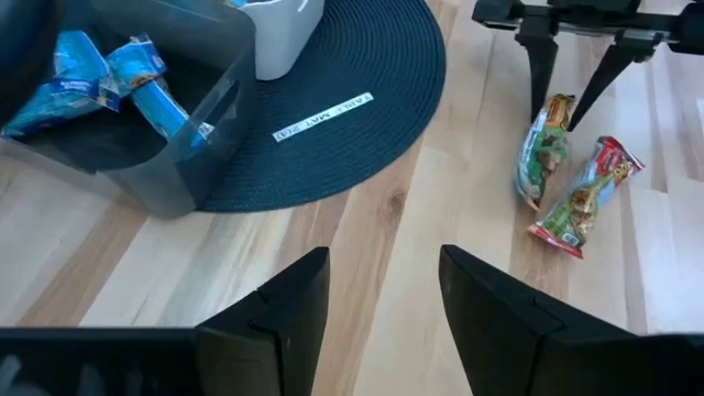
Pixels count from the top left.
**Relative to the camera, is pixel 603,46 nearer than pixel 19,310?**
No

**Could you estimate how far pixel 277,303 is from the camera in cm? No need to be exact. Spell it out.**
Seven centimetres

**What's the depth of pixel 377,287 in this frame in cm? No need to be exact. Spell it out.**
Twenty-five centimetres

**Is pixel 647,84 or pixel 465,232 the nearer one?**
Pixel 465,232

**Depth estimate for pixel 105,265, please. [cm] No need to be exact. Spell it out.**
Twenty-four centimetres

